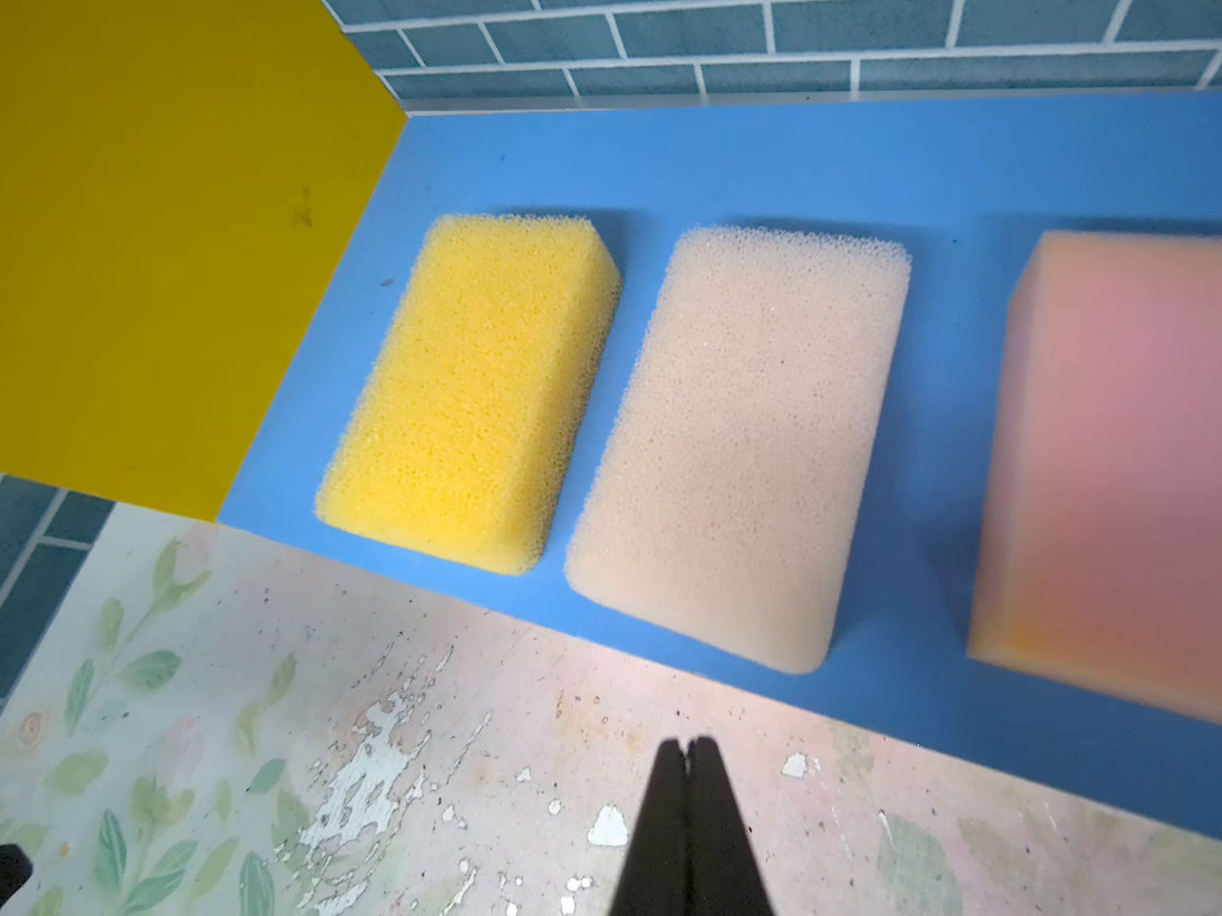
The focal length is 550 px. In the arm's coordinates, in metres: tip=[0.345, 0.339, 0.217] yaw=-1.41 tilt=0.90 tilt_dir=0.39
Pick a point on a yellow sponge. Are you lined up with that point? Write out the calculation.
Yellow sponge: at (444, 474)
Where the gripper would land if it went straight down: (789, 721)
Offset right in the picture ≈ -0.082 m
Offset up in the picture ≈ 0.070 m
Picture right, in the arm's axes = (cos(yaw), sin(yaw)) = (cos(-1.41), sin(-1.41)) = (0.160, -0.987)
Picture up, in the arm's axes = (-sin(yaw), cos(yaw)) = (0.987, 0.160)
Move = offset right × picture right + offset up × picture up = -0.082 × (0.160, -0.987) + 0.070 × (0.987, 0.160) = (0.056, 0.092) m
Goal = tip + move = (0.345, 0.339) + (0.056, 0.092) = (0.401, 0.431) m
Distance to move = √(0.056² + 0.092²) = 0.108 m
Lined up (within 0.02 m)? 0.108 ≥ 0.02, so no
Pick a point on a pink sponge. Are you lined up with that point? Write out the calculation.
Pink sponge: at (1213, 551)
Where the gripper would land if it went straight down: (789, 721)
Offset right in the picture ≈ 0.104 m
Offset up in the picture ≈ 0.035 m
Picture right, in the arm's axes = (cos(yaw), sin(yaw)) = (cos(-1.41), sin(-1.41)) = (0.160, -0.987)
Picture up, in the arm's axes = (-sin(yaw), cos(yaw)) = (0.987, 0.160)
Move = offset right × picture right + offset up × picture up = 0.104 × (0.160, -0.987) + 0.035 × (0.987, 0.160) = (0.051, -0.097) m
Goal = tip + move = (0.345, 0.339) + (0.051, -0.097) = (0.396, 0.242) m
Distance to move = √(0.051² + (-0.097)²) = 0.110 m
Lined up (within 0.02 m)? 0.110 ≥ 0.02, so no
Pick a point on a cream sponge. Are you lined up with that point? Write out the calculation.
Cream sponge: at (719, 514)
Where the gripper would land if it went straight down: (789, 721)
Offset right in the picture ≈ 0.002 m
Offset up in the picture ≈ 0.051 m
Picture right, in the arm's axes = (cos(yaw), sin(yaw)) = (cos(-1.41), sin(-1.41)) = (0.160, -0.987)
Picture up, in the arm's axes = (-sin(yaw), cos(yaw)) = (0.987, 0.160)
Move = offset right × picture right + offset up × picture up = 0.002 × (0.160, -0.987) + 0.051 × (0.987, 0.160) = (0.051, 0.006) m
Goal = tip + move = (0.345, 0.339) + (0.051, 0.006) = (0.396, 0.345) m
Distance to move = √(0.051² + 0.006²) = 0.051 m
Lined up (within 0.02 m)? 0.051 ≥ 0.02, so no
